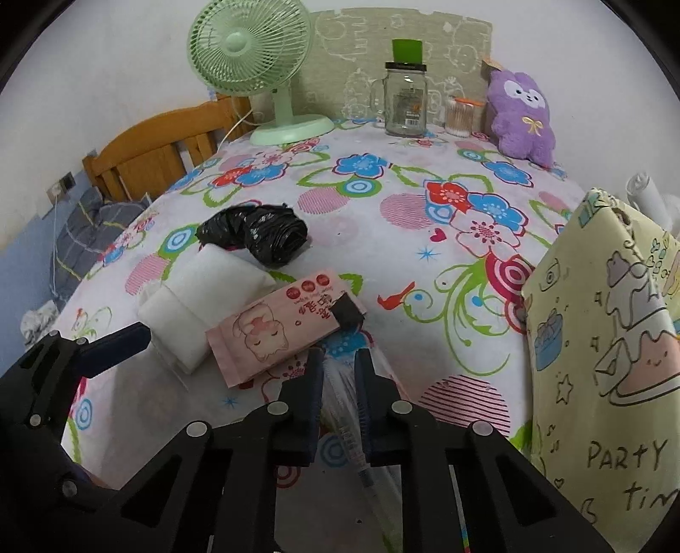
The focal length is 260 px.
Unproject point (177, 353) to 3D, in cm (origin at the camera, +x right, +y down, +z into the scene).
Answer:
(-9.6, 3.7, 13.2)

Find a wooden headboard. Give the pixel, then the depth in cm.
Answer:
(161, 149), 59.7 cm

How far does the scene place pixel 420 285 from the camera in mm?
171

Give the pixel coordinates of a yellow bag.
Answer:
(603,340)

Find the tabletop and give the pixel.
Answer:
[382,238]

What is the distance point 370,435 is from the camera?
69 mm

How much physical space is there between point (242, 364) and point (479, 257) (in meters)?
0.18

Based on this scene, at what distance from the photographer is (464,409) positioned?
0.12 m

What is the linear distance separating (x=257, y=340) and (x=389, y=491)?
0.344 feet

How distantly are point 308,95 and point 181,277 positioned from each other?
1.768ft

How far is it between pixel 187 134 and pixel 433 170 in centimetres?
67.3

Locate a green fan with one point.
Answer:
(251,55)

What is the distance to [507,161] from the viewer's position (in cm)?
32.7

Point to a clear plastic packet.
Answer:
(344,408)

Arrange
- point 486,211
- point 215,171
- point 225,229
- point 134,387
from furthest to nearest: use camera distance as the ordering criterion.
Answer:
1. point 215,171
2. point 486,211
3. point 225,229
4. point 134,387

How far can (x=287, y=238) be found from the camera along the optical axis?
0.602 ft

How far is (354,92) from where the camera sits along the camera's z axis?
45.2 cm

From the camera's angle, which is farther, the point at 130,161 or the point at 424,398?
the point at 130,161

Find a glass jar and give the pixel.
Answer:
(404, 101)

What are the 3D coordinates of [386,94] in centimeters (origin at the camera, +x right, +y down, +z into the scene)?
(8.0, -32.8, 34.0)

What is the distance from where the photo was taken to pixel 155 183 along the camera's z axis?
0.70m

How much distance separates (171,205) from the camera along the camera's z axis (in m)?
0.30

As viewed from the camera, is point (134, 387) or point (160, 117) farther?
point (160, 117)
